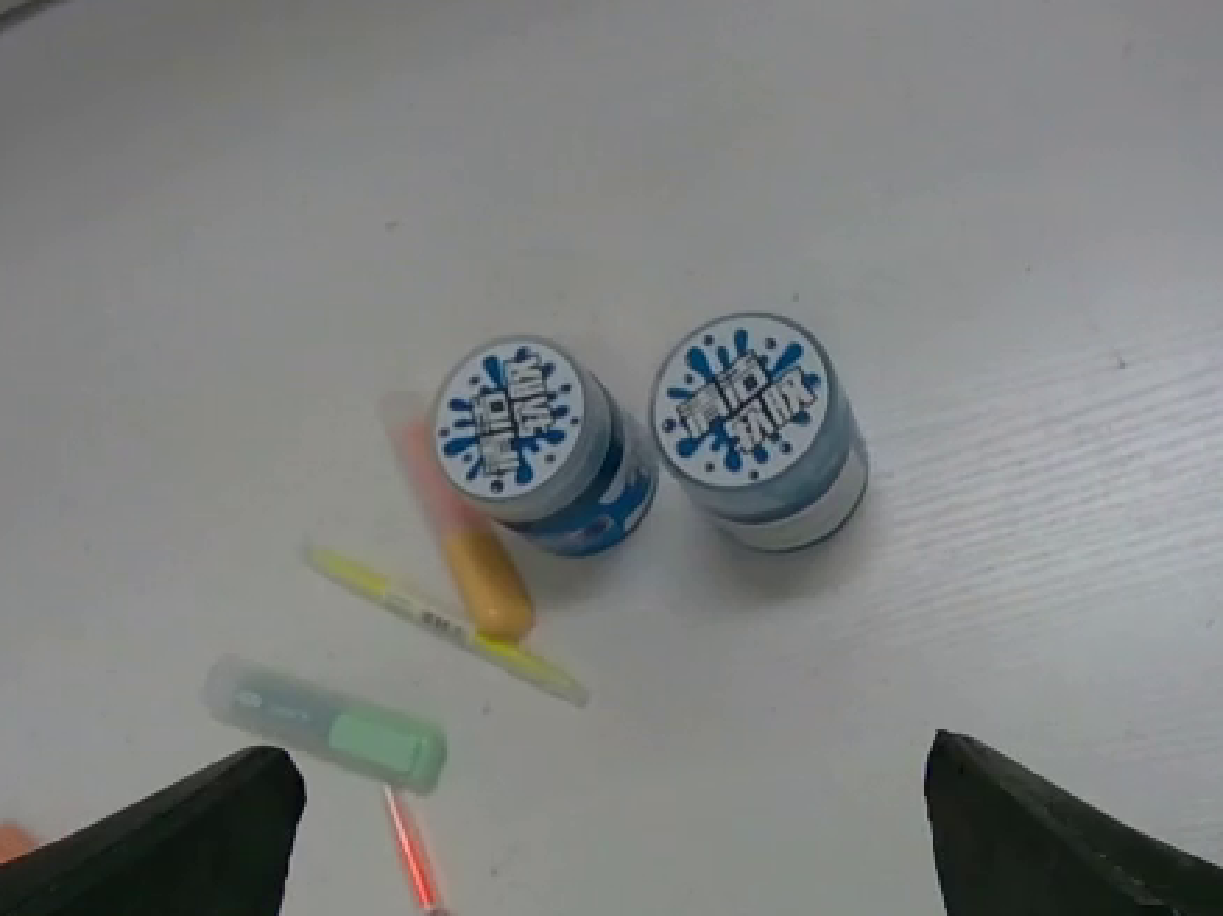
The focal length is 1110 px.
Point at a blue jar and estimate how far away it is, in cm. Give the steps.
Pixel: (534, 442)
Opposite edges: (458, 367), (626, 535)
Apparent span = √((626 − 458)² + (535 − 367)²) = 238 px
True span ≈ 8.9 cm
Distance = focal length × true span ÷ apparent span = 1110 × 8.9 ÷ 238 = 41.5 cm
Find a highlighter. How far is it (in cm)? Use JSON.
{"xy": [358, 735], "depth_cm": 44.9}
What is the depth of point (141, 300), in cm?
55.2
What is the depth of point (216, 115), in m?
0.56
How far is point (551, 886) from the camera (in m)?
0.42
